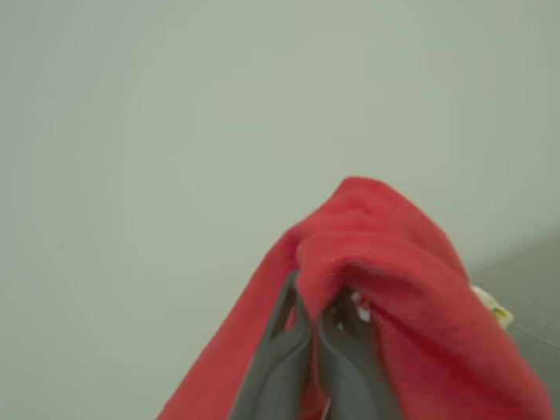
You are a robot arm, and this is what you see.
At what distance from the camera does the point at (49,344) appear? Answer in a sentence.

The z-distance from the camera to the point at (49,344) is 0.508 meters.

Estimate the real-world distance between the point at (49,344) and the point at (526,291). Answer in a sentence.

The Euclidean distance from the point at (49,344) to the point at (526,291) measures 0.656 meters.

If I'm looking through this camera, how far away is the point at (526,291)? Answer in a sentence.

The point at (526,291) lies at roughly 0.523 meters from the camera.

